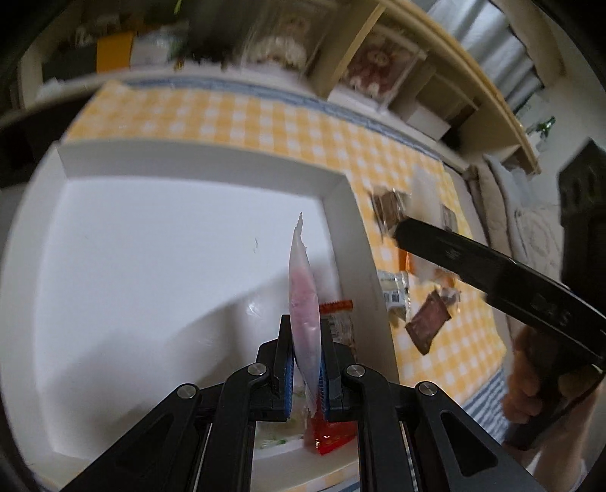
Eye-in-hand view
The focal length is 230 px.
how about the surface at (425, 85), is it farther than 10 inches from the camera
yes

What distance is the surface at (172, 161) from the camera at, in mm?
Roughly 192 millimeters.

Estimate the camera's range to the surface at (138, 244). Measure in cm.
About 16.9 centimeters.

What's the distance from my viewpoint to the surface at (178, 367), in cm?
15.2 centimeters.

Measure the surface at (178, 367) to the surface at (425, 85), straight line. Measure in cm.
Close to 79.8 centimeters.

